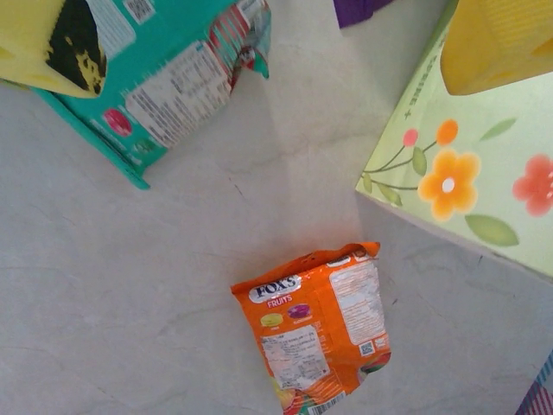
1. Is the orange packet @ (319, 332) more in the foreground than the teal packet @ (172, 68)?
No
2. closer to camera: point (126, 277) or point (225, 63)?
Point (225, 63)
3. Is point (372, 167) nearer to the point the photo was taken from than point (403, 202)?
No
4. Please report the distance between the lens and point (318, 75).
~26.2 cm
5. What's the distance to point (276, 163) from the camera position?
~27.2 cm
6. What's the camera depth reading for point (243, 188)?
~27.0 cm
